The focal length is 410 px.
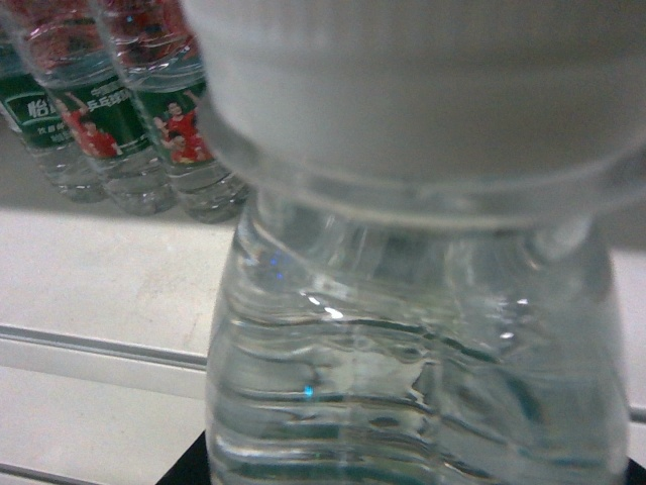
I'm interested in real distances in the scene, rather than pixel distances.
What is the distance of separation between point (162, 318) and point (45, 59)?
17.2 cm

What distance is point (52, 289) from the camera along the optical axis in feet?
0.961

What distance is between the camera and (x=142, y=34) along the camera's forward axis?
218 mm

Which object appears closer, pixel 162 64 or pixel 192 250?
pixel 162 64

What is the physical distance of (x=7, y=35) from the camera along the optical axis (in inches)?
9.97

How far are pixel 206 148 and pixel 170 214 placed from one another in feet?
0.305

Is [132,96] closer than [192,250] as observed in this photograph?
Yes

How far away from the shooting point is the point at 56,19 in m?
0.225

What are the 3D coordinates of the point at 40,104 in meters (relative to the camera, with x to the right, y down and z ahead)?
(-0.207, -0.104, 0.284)

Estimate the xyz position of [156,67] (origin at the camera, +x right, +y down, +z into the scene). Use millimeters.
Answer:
(-99, -105, 228)

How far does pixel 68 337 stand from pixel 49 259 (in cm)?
8.4

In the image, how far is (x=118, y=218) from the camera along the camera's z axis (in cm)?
33.9

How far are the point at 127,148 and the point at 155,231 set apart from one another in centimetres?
7.0

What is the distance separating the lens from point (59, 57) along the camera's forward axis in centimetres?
23.6

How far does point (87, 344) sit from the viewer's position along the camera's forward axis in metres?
0.264

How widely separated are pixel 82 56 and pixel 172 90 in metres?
0.059

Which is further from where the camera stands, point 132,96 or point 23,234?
point 23,234

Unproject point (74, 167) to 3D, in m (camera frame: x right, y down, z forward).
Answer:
(-0.209, -0.068, 0.325)

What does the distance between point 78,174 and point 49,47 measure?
0.396 ft

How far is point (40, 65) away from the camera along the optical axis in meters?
0.240

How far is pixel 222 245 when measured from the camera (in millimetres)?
307
